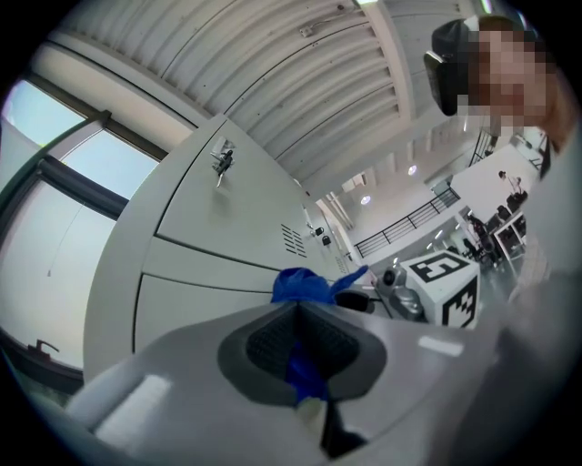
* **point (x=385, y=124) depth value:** 1224 millimeters
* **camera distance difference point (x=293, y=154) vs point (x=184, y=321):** 1424 millimeters
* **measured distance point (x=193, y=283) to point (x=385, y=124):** 2147 millimeters
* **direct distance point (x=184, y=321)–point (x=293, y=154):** 1737 millimeters
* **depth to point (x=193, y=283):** 90 millimeters
